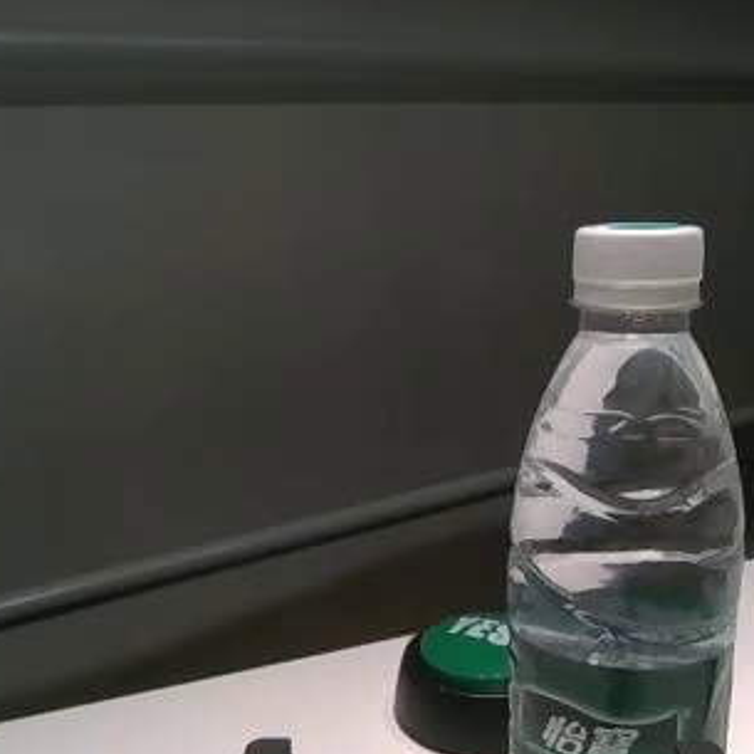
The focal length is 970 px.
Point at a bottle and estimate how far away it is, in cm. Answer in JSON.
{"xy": [624, 579], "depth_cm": 24.7}
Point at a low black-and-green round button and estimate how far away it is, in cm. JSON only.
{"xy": [453, 678], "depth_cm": 41.9}
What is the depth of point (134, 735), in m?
0.44
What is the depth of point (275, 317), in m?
0.93
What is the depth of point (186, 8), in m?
0.81
